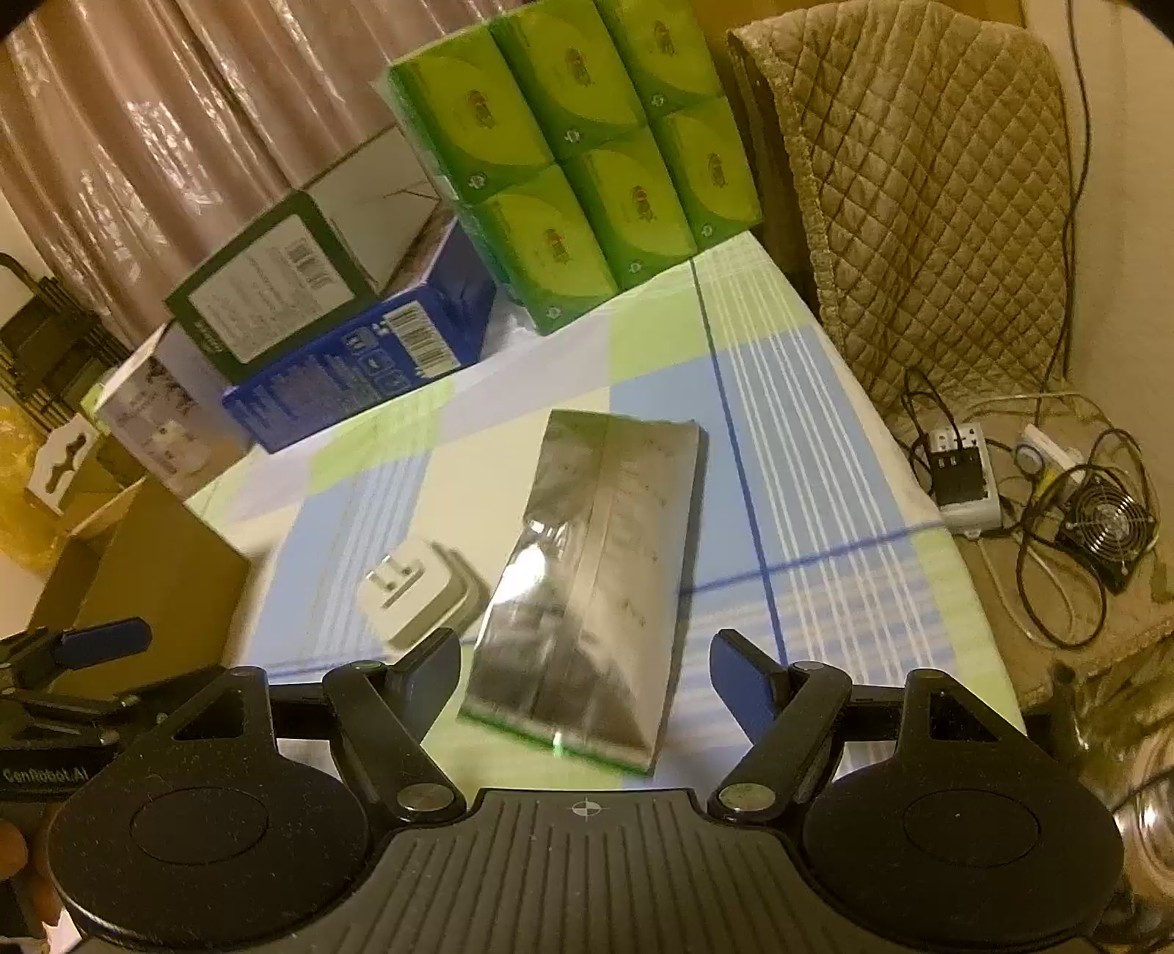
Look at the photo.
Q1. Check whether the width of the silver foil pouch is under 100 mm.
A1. Yes

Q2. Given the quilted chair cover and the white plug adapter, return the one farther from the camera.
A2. The quilted chair cover

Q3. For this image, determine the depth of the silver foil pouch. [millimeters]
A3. 228 mm

